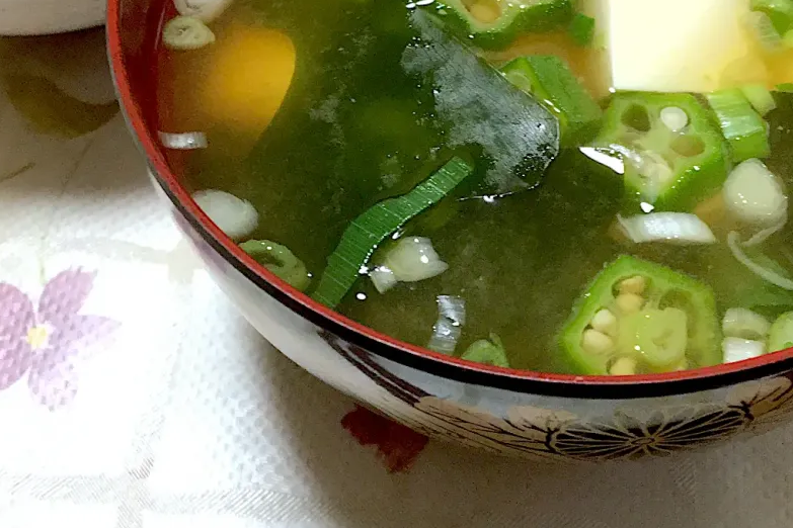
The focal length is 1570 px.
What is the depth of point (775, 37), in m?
0.21
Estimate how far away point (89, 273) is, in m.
0.23
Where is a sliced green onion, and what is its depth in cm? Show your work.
Location: (384, 229)
Edge pixels: (317, 289), (462, 157)
Size in the image = √((462 - 317)² + (289 - 157)²) = 196 px
Real size ≈ 2.4 cm
Depth = focal length × real size / size in the image = 1570 × 2.4 / 196 = 19.2 cm
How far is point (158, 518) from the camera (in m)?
0.20
